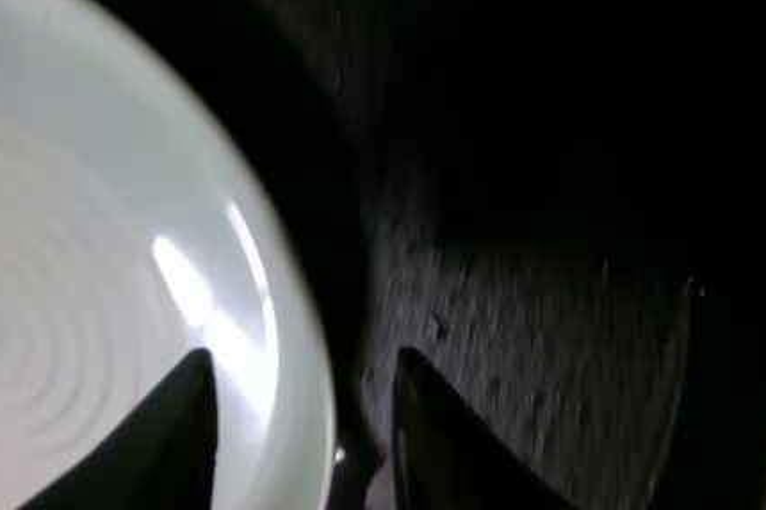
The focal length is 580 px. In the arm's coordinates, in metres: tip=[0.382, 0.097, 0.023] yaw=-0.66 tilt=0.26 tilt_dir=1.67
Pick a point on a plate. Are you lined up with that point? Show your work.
Plate: at (27, 241)
Where the gripper would land: (321, 320)
Error right in the image ≈ -0.067 m
Error up in the image ≈ 0.013 m
Image right, in the arm's axes = (cos(yaw), sin(yaw)) = (cos(-0.66), sin(-0.66)) = (0.790, -0.613)
Image up, in the arm's axes = (-sin(yaw), cos(yaw)) = (0.613, 0.790)
Move = error right × image right + error up × image up = -0.067 × (0.790, -0.613) + 0.013 × (0.613, 0.790) = (-0.045, 0.051) m
Goal = tip + move = (0.382, 0.097) + (-0.045, 0.051) = (0.337, 0.148) m
Distance to move = √((-0.045)² + 0.051²) = 0.068 m
Lined up (within 0.02 m)? 0.068 ≥ 0.02, so no
